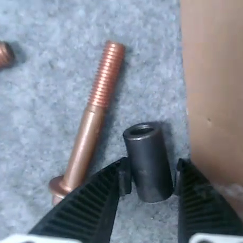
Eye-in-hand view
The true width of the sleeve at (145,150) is 1.7 cm.
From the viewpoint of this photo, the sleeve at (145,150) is 9.7 cm away.
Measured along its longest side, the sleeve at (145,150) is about 3.6 cm.
